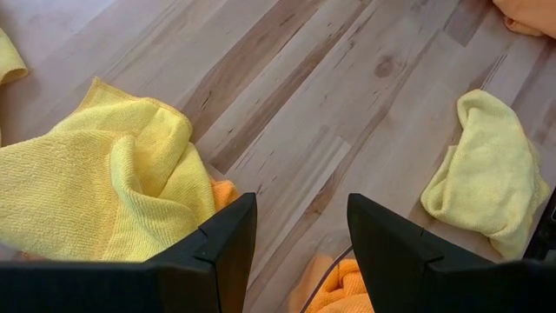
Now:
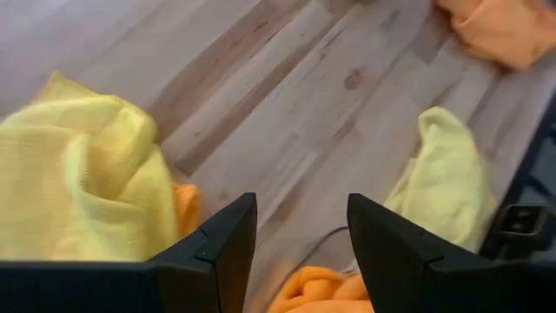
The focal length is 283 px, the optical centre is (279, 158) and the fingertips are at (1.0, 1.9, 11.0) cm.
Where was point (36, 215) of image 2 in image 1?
[88, 213]
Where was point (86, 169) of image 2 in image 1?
[130, 168]
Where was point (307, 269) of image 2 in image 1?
[346, 262]
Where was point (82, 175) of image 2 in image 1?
[126, 174]
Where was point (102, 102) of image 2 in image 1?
[139, 104]
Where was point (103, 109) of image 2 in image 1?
[141, 112]
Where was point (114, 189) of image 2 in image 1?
[156, 187]
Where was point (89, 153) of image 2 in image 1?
[131, 154]
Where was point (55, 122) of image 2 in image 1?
[98, 125]
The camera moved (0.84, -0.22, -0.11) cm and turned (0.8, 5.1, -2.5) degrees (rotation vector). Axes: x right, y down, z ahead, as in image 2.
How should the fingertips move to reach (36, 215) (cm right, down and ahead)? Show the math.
In image 1: (88, 213)
Lens distortion: small
With the camera's turn undone = (88, 213) rotated by (-0.8, -5.1, 2.5) degrees = (46, 211)
Disparity in x = 46 − 36 = 10 px
Pixels from centre = 46 − 279 = -233 px
Depth = (focal length × move right − pixels from centre × move ahead) ÷ disparity = (283 × 0.84 − (-233) × (-0.11)) ÷ 10 = (237.72 − 25.63) ÷ 10 = 212.09 ÷ 10 = 21.2 cm
Right of the camera ≈ -18.5 cm
Down from the camera ≈ 4.3 cm
From the fingertips = (right, down, depth) − fingertips = (-18.5, 4.3, 21.2) − (1.0, 1.9, 11.0) = (-19.5, 2.4, 10.2) cm
Between the fingers? no
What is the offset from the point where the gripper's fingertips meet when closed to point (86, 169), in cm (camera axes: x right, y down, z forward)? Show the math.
In image 1: (130, 168)
Lens distortion: small, but the parallax is too slight for a reliable depth
Depth by eye ≈ 19.9 cm
Right of the camera ≈ -13.8 cm
Down from the camera ≈ 0.7 cm
From the fingertips = (right, down, depth) − fingertips = (-13.8, 0.7, 19.9) − (1.0, 1.9, 11.0) = (-14.8, -1.2, 8.9) cm
Between the fingers? no
